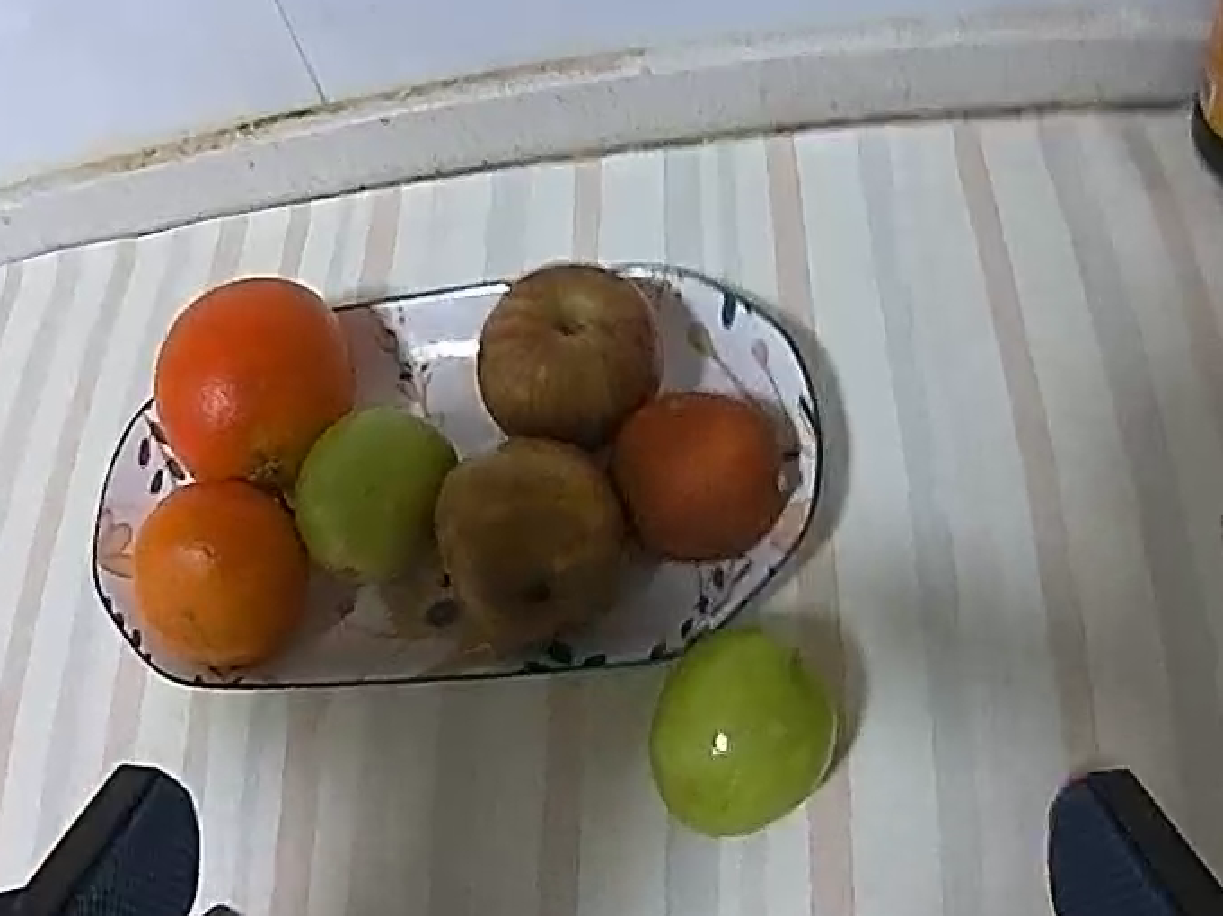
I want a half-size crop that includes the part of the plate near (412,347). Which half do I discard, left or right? Right.
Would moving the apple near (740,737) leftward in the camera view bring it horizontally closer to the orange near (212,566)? Yes.
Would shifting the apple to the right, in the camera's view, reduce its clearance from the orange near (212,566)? No.
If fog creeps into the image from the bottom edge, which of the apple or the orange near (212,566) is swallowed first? The apple.
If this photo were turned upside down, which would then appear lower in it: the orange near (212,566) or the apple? The orange.
